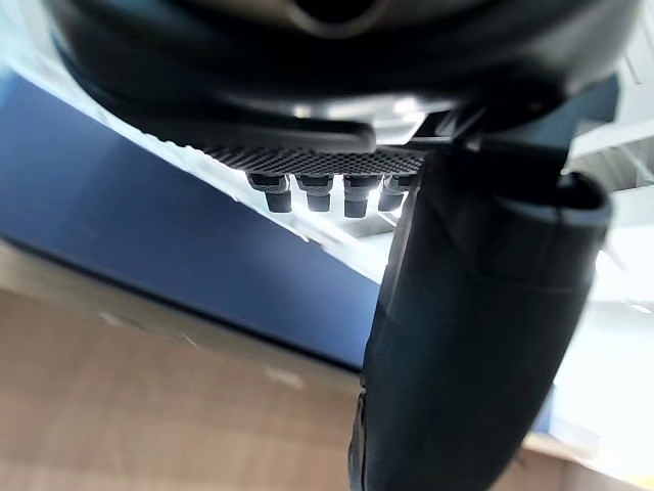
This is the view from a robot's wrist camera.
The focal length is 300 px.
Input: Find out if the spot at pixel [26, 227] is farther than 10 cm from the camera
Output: Yes
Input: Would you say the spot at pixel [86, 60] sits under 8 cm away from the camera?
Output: Yes
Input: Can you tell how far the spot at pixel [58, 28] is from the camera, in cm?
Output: Approximately 4.2 cm
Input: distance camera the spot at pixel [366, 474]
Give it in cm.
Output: Approximately 7.6 cm
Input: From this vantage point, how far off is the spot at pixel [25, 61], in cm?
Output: Approximately 18.0 cm
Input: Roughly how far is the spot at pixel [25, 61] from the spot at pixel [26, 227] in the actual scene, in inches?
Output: Approximately 4.1 in
